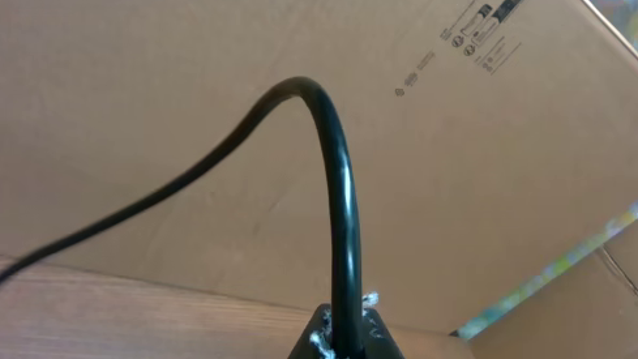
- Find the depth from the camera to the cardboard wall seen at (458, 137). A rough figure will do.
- 67 cm
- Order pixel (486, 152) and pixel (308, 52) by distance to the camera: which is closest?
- pixel (308, 52)
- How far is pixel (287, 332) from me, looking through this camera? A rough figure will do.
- 86 cm
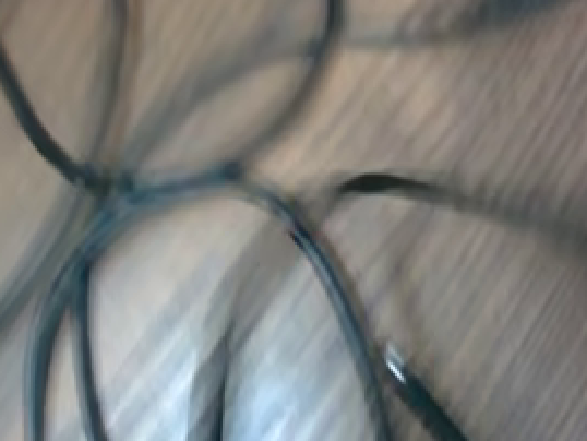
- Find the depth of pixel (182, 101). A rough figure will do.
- 22 cm
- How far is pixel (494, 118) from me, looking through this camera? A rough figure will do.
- 21 cm
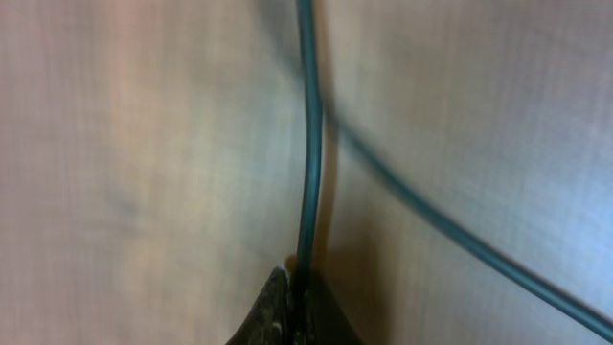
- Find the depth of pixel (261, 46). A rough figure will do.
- 10 cm
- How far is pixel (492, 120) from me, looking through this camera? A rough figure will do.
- 8 cm
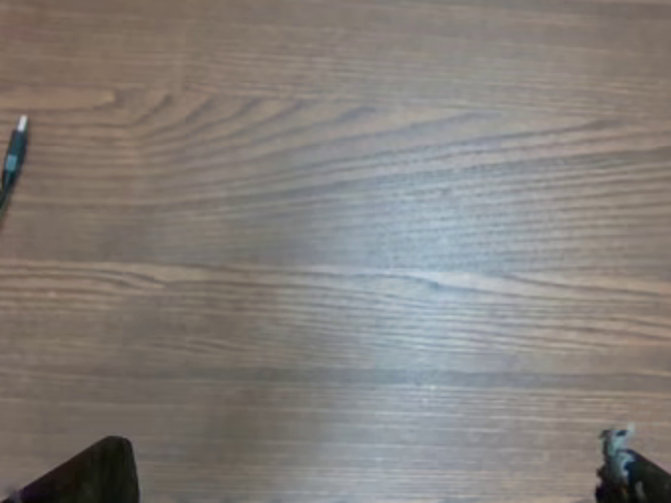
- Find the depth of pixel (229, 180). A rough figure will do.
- 47 cm
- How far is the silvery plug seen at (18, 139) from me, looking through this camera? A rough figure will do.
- 46 cm
